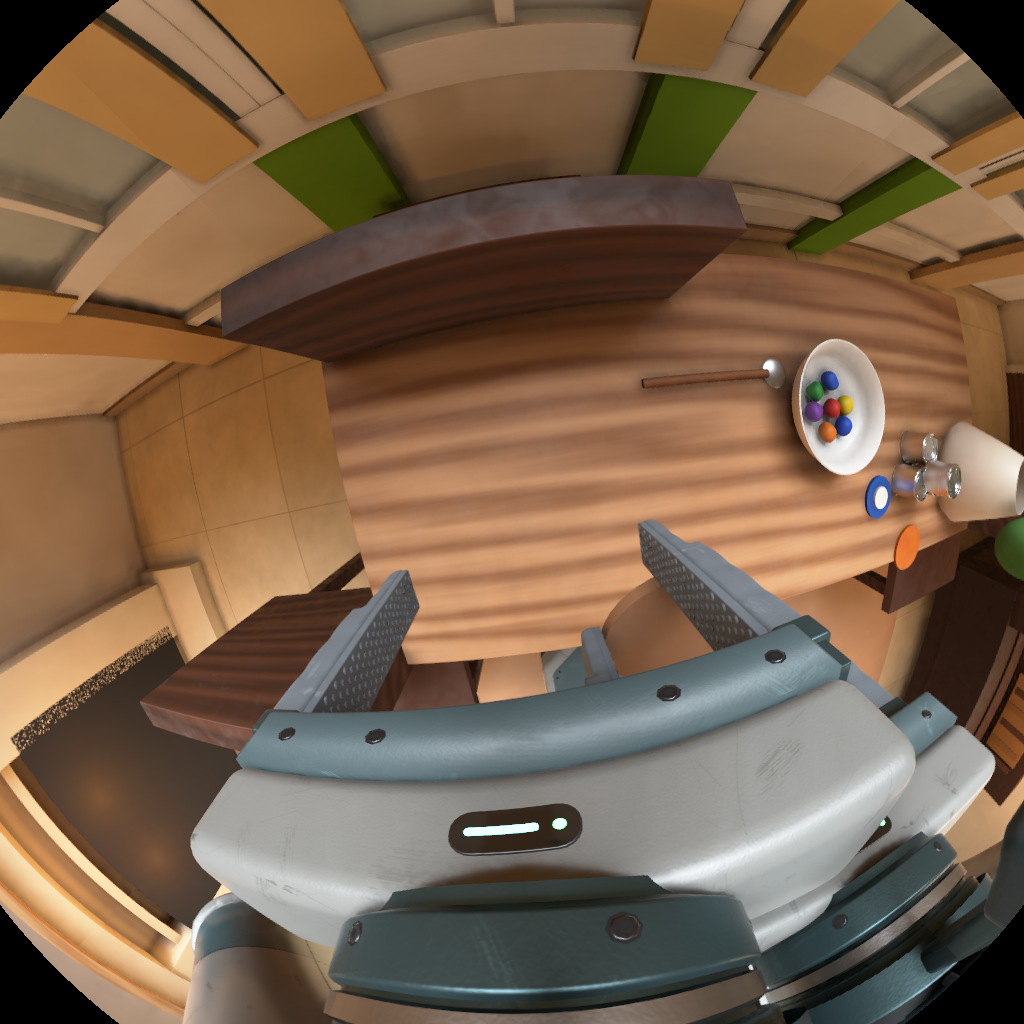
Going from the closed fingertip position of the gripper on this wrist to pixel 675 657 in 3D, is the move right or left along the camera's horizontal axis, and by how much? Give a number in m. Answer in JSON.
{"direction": "right", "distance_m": 0.093}

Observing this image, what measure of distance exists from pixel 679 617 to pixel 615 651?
0.041 m

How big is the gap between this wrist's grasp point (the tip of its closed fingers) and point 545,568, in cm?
28.3

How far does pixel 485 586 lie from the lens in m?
0.493

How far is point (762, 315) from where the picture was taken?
394 mm

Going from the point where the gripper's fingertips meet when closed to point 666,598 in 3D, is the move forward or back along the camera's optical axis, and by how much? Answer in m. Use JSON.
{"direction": "back", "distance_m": 0.022}

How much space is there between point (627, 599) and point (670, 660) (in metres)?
0.065

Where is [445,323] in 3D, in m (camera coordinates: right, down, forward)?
(-0.075, -0.213, 0.401)

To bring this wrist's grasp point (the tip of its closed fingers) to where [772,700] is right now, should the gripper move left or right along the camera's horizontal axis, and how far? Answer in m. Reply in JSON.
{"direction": "right", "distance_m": 0.039}

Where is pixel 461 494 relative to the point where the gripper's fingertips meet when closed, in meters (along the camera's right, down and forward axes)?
(-0.068, -0.051, 0.262)

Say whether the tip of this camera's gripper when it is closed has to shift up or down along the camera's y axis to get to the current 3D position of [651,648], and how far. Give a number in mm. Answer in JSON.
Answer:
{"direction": "down", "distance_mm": 49}

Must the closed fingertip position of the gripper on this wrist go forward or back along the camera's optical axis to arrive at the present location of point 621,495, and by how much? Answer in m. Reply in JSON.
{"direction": "forward", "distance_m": 0.253}

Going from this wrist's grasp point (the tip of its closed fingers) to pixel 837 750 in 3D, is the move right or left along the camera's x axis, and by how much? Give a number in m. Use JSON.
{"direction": "right", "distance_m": 0.041}

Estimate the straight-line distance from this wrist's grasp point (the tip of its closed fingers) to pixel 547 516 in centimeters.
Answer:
26.6

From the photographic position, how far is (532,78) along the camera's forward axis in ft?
1.133

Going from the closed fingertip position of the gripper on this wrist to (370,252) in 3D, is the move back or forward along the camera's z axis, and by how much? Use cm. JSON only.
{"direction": "forward", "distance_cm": 2.2}

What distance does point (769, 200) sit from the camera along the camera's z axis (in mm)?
649

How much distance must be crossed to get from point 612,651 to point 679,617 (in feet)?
0.137

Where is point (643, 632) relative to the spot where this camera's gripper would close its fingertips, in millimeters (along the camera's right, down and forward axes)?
(64, 36, -9)

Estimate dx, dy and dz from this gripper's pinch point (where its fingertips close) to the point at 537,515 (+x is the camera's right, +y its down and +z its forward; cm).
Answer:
(2.3, -2.6, 26.3)
